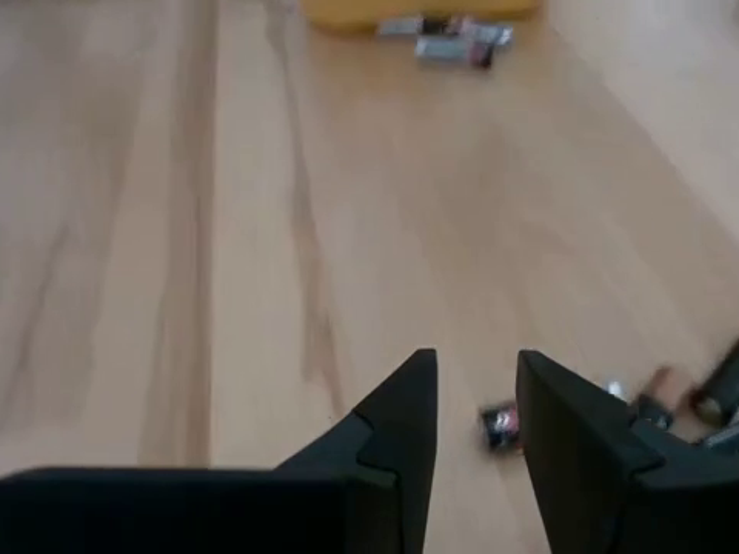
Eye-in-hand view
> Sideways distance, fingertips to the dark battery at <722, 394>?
8.8 centimetres right
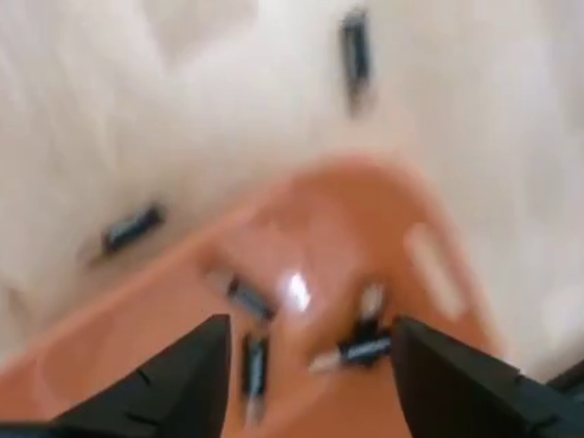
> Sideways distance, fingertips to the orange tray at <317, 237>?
1.2 centimetres right
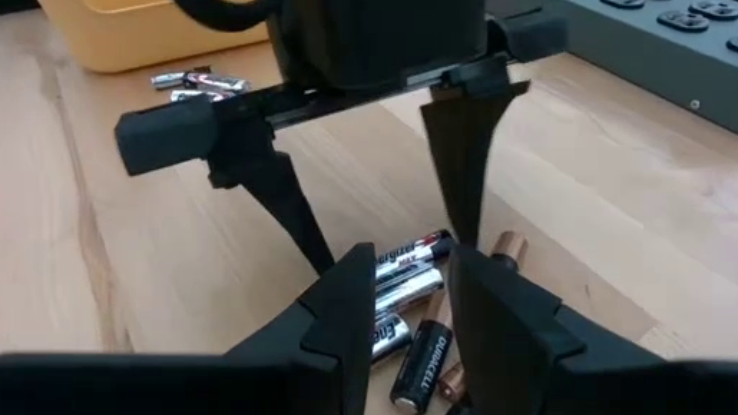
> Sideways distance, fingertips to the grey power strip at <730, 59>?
21.4 centimetres right
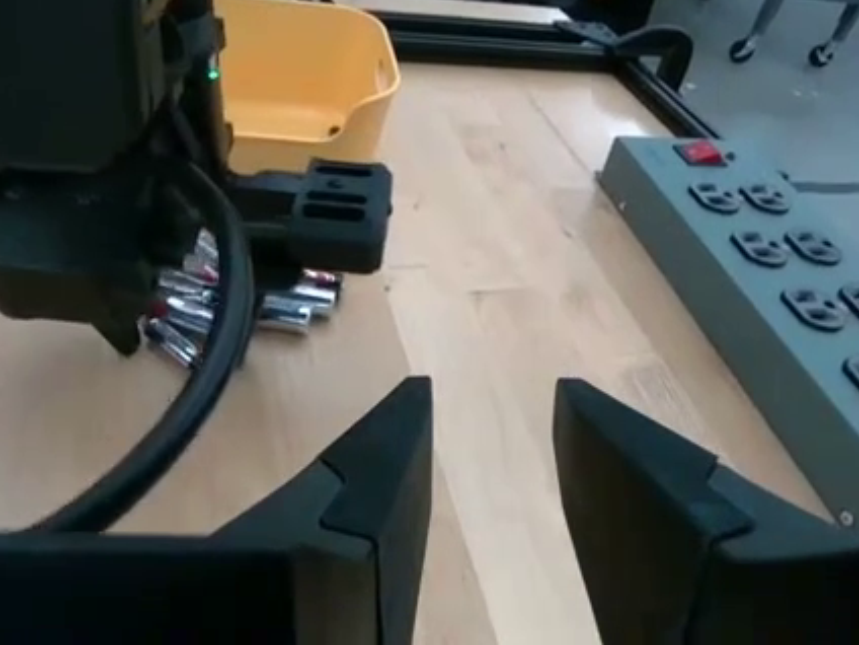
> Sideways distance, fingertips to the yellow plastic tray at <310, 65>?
9.9 centimetres left
